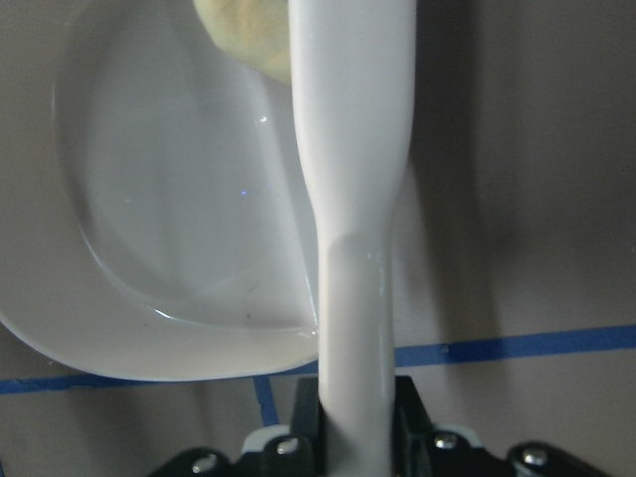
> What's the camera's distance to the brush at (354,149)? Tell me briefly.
Estimated at 14.6 cm.
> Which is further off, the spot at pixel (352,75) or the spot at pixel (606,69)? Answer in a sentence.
The spot at pixel (606,69) is more distant.
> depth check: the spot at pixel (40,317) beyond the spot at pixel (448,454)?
yes
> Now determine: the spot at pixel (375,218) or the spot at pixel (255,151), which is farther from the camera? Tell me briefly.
The spot at pixel (255,151).
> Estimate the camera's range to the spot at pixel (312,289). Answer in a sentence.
Its depth is about 22.5 cm.
